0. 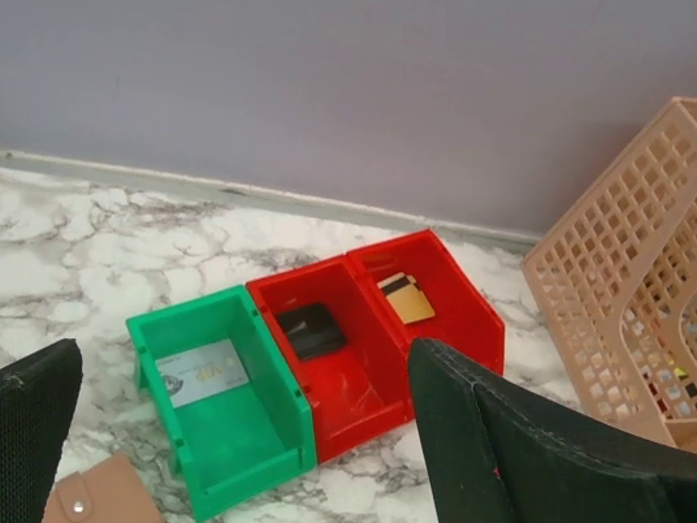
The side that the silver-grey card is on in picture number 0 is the left.
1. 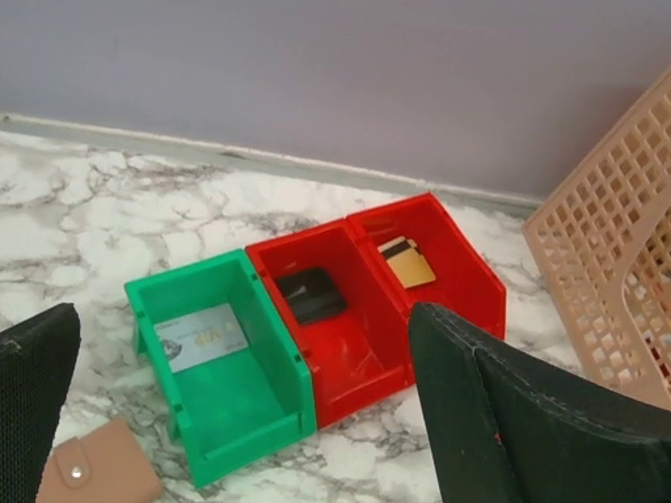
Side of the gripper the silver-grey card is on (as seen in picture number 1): left
